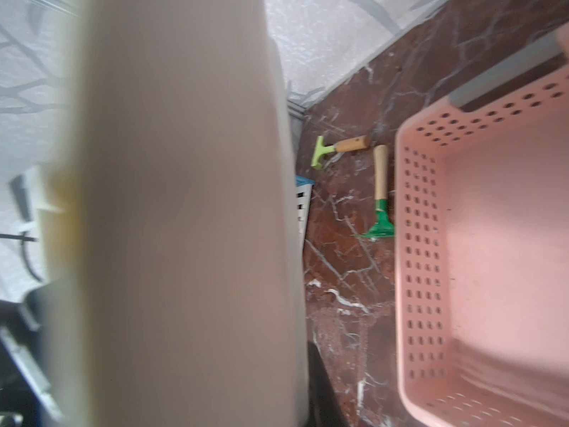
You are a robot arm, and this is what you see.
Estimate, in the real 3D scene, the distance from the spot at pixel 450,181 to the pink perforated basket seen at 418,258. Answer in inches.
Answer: 4.4 in
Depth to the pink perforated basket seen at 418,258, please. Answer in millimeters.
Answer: 275 mm
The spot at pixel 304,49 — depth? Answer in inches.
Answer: 22.6 in
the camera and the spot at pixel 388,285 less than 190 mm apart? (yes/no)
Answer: No
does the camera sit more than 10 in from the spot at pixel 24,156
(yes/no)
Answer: Yes
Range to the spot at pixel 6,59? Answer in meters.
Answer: 0.555 m
